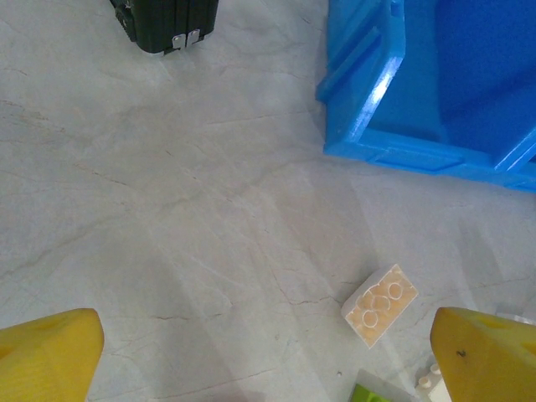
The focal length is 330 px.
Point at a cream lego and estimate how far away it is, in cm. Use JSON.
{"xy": [379, 305], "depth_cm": 26.0}
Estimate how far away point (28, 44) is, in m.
0.243
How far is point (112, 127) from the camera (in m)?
0.249
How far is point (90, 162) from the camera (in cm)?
24.0
